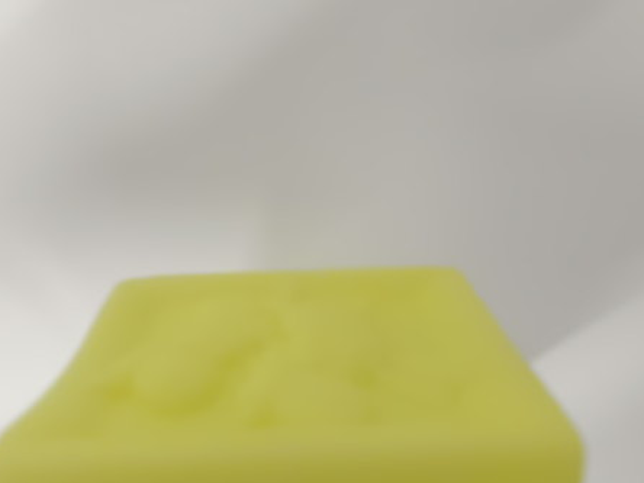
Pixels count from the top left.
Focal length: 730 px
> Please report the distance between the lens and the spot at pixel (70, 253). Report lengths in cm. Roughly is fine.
15
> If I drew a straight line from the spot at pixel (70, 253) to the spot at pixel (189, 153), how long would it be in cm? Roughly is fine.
3
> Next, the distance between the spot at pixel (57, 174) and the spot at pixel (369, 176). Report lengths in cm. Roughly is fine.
6
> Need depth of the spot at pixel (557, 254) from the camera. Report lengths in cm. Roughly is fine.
16
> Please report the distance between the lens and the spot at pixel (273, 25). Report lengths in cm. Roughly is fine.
14
